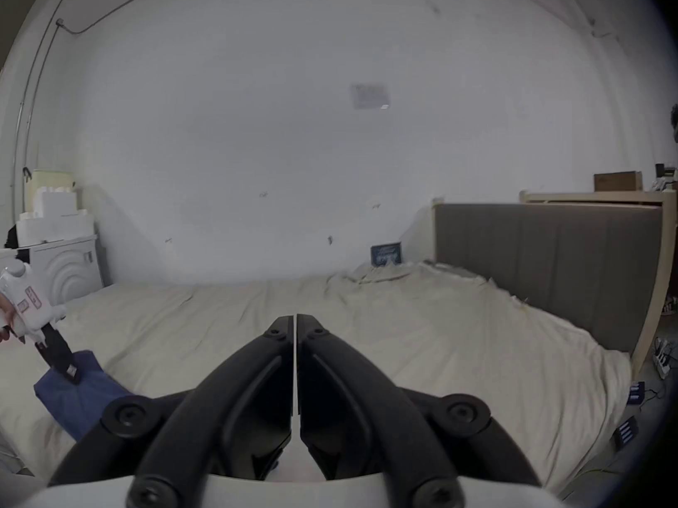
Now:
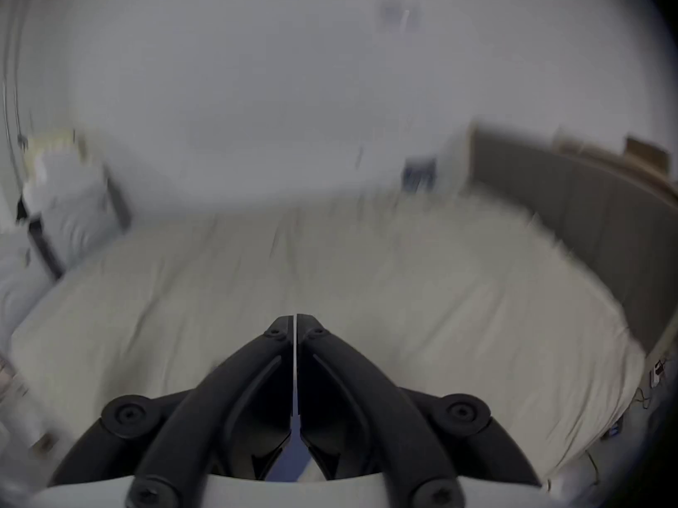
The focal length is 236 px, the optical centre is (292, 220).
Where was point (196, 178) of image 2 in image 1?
[179, 251]
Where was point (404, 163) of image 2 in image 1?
[370, 251]
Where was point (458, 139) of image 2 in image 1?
[421, 219]
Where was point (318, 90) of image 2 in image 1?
[295, 180]
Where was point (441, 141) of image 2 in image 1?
[405, 223]
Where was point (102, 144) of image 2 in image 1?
[97, 203]
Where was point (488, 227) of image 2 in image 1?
[446, 290]
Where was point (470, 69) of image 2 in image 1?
[430, 154]
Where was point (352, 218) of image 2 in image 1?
[319, 293]
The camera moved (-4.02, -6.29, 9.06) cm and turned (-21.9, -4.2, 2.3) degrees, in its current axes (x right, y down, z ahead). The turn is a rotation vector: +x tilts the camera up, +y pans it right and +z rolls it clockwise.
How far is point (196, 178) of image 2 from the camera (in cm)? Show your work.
Match in image 1: (179, 251)
Lens distortion: too large to triangulate
Depth ≈ 127.9 cm
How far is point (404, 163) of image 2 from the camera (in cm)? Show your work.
Match in image 1: (370, 251)
Lens distortion: too large to triangulate
Depth ≈ 108.2 cm
